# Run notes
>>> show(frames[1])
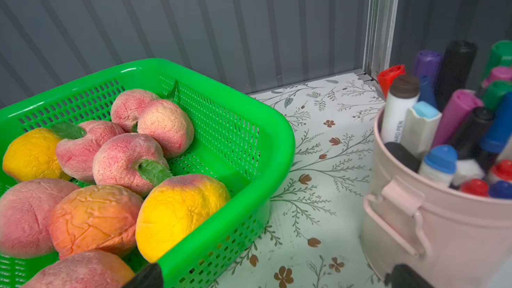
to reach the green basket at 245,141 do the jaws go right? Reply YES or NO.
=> NO
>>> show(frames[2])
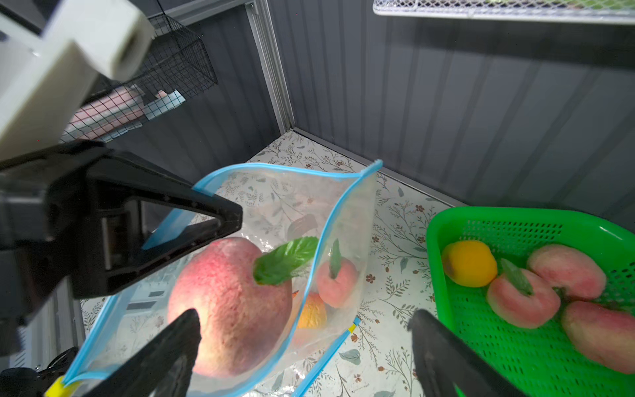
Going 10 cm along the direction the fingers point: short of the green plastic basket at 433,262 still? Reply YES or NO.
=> YES
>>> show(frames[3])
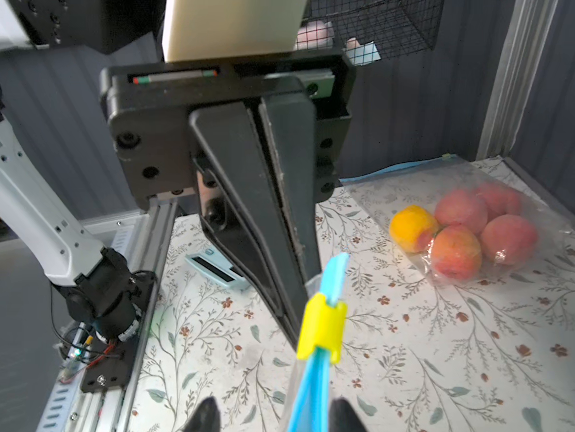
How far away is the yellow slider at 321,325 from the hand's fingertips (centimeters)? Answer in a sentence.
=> From the end effector fingertips to the yellow slider at 321,325 it is 3.0 cm.
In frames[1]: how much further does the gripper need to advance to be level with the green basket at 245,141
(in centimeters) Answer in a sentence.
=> Only counting the approach direction, the green basket at 245,141 is forward of the fingertip plane by 15.8 cm.
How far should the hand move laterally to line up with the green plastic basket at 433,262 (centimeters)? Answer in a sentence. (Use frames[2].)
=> The left/right displacement of the green plastic basket at 433,262 relative to the tool tip is 18.4 cm right.
